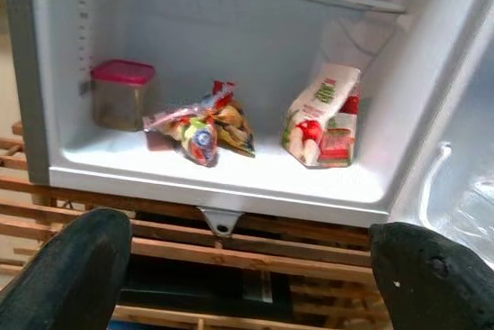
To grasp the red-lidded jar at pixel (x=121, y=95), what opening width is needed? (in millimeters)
around 66 mm
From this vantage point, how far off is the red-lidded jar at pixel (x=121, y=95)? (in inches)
around 17 in
